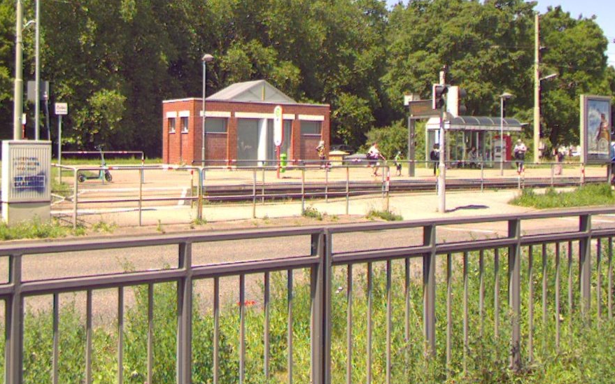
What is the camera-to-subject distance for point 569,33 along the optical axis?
229ft

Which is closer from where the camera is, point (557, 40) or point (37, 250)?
point (37, 250)

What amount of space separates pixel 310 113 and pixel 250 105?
13.0 ft

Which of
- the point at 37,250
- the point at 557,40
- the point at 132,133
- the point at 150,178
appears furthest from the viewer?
the point at 557,40

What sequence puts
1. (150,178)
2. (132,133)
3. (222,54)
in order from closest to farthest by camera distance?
(150,178) < (132,133) < (222,54)

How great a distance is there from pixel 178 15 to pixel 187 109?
37.1 m

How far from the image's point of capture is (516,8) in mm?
62824

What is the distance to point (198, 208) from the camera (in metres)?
14.1

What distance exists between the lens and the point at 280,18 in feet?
225

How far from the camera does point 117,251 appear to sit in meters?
9.53

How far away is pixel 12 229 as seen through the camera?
1039 cm

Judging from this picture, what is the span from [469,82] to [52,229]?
5485 centimetres

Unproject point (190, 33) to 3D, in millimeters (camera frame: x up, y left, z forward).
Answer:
(14617, 11225, 64720)

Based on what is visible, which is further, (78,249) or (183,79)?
(183,79)

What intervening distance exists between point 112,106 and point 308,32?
29.5 m

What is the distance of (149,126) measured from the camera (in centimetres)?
6031

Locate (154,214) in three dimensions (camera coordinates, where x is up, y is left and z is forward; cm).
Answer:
(-39, 266, 1187)

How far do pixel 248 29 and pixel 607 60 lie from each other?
38.7 m

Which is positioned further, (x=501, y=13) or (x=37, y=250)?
(x=501, y=13)

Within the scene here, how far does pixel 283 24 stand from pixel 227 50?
23.7 feet

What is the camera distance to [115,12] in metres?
54.0

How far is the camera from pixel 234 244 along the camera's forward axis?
33.6 feet

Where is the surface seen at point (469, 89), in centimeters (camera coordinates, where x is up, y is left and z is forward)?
(853, -1355, 6201)
